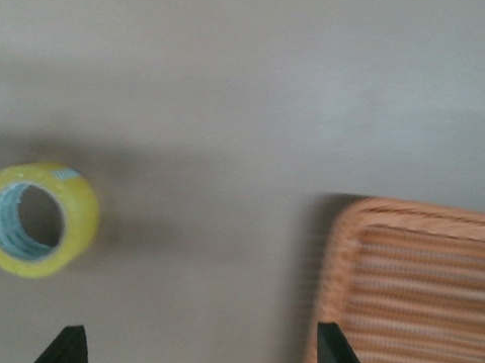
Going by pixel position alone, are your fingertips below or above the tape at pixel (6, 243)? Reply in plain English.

In the picture, the fingertips are below the tape at pixel (6, 243).

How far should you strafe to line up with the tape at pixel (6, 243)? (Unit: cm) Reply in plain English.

The horizontal offset in the image from the tool tip to the tape at pixel (6, 243) is 20.5 centimetres left.

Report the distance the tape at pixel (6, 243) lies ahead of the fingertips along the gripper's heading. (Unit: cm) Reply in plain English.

The axial distance from the jaws to the tape at pixel (6, 243) is 22.0 centimetres.

